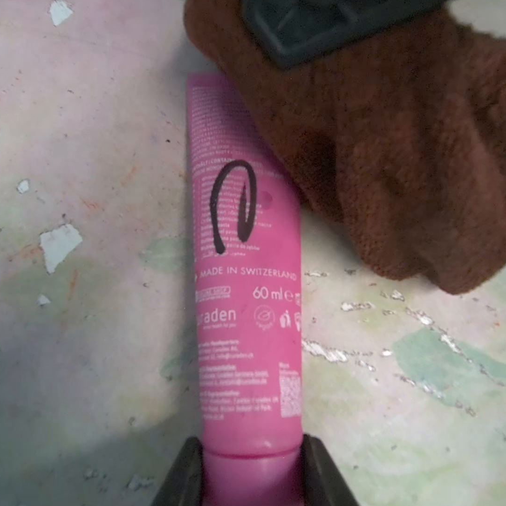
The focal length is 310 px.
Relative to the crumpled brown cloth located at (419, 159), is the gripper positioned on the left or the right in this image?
Left
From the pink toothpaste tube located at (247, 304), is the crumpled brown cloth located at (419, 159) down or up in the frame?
Up
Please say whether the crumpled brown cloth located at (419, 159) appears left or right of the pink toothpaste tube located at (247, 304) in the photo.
Right
